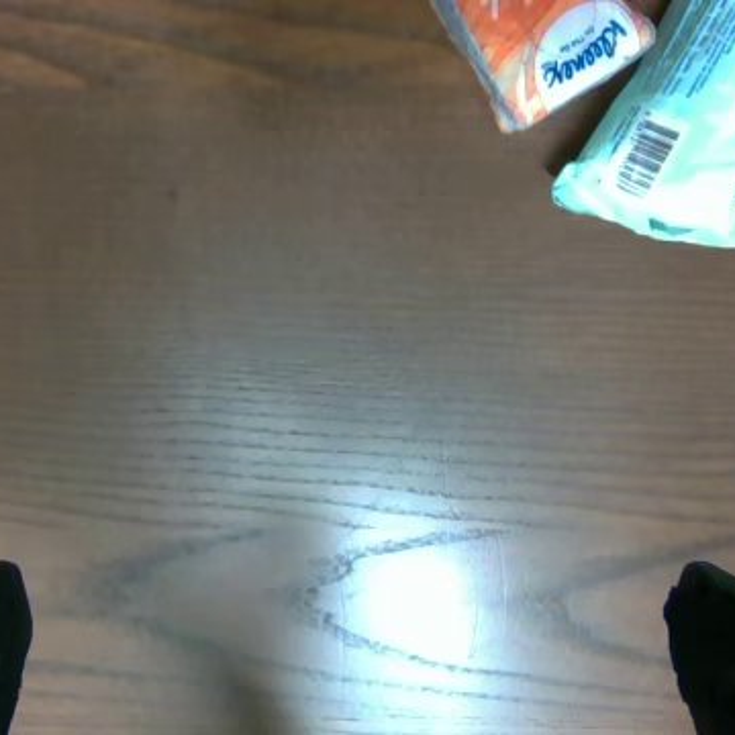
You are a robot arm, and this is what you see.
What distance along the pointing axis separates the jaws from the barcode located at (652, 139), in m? 0.156
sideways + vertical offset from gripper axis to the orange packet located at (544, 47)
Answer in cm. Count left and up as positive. [-6.4, 7.2]
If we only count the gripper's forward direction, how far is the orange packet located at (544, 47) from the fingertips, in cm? 16.0
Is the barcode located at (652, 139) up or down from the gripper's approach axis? up
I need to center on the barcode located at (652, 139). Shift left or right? right
